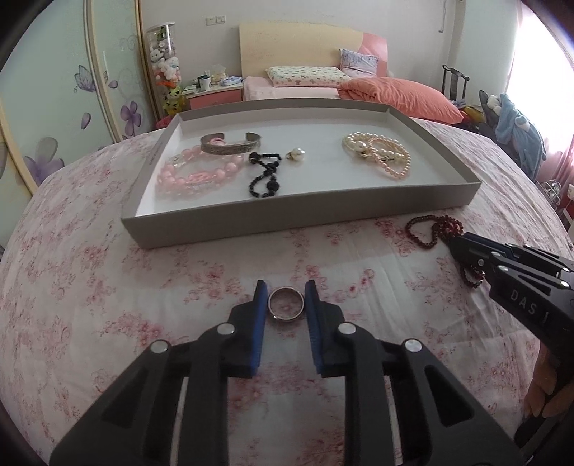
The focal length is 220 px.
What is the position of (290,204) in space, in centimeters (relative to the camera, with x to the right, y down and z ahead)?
(0.2, -1.8, 13.5)

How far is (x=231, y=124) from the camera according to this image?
265 millimetres

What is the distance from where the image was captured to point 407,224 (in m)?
0.162

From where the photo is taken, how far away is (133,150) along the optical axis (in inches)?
9.90

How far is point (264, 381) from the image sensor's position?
9.5 centimetres

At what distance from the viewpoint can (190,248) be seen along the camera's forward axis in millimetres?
146

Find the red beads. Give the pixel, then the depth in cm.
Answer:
[426, 229], 16.1 cm

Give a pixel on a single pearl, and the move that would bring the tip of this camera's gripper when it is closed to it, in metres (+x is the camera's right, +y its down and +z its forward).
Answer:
(297, 153), offset (0.011, -0.113, 0.076)

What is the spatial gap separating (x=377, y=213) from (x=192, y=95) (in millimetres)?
1837

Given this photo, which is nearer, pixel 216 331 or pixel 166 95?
pixel 216 331

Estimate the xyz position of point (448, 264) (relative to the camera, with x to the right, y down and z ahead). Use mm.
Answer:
(129, 24, 139)

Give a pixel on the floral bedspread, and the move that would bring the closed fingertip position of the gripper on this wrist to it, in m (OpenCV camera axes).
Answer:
[107, 286], offset (-0.134, 0.005, -0.009)

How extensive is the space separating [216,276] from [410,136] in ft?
0.992

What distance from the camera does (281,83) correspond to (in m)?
1.361

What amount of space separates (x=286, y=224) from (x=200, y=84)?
1906 millimetres

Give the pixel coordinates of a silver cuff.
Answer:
[229, 149]

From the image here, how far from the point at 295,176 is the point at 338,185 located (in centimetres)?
3.9

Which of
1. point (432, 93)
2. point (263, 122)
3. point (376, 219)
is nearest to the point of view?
point (376, 219)

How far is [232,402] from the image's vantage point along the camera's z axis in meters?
0.086

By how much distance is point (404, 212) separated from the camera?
165mm

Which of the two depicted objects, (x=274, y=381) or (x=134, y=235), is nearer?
(x=274, y=381)

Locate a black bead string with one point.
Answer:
(263,178)

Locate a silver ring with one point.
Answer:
[286,305]
